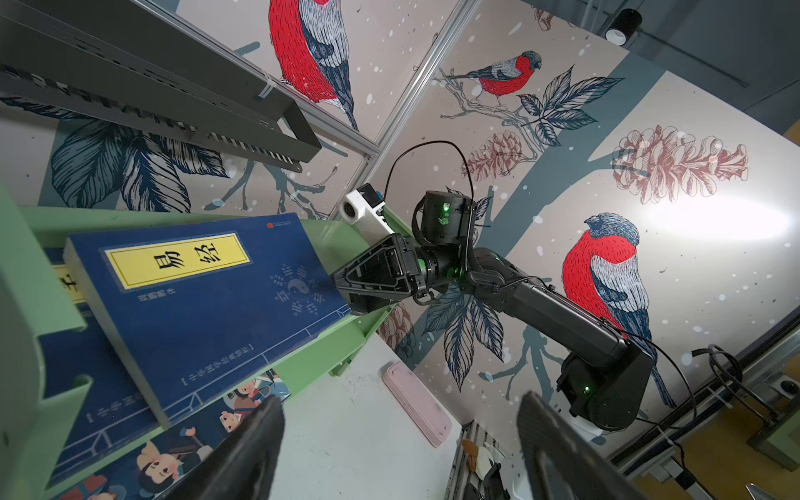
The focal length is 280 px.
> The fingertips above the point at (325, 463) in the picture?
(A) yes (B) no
A
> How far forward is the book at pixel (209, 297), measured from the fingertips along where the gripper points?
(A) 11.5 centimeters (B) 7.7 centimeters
A
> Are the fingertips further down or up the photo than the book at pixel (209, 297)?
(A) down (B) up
A
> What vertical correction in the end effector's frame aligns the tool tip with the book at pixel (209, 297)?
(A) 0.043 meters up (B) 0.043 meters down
B
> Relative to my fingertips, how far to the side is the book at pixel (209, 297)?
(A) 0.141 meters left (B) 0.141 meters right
A
